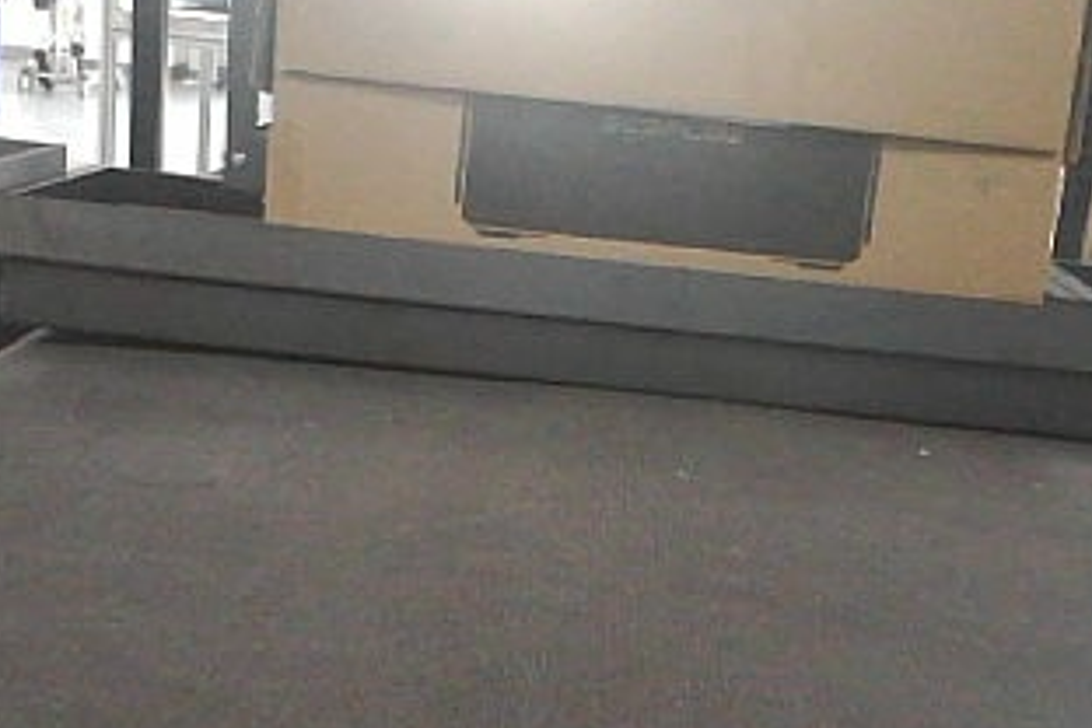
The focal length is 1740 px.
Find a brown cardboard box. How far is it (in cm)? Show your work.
Pixel: (806, 26)
Edges: (277, 29), (1067, 111)
Size in the image = √((1067 − 277)² + (111 − 29)²) = 794 px
True size ≈ 49.2 cm
Depth = focal length × true size ÷ size in the image = 1740 × 49.2 ÷ 794 = 107.8 cm
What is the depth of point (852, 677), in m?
0.636
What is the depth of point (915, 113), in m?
1.085
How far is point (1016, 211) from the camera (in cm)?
109.1
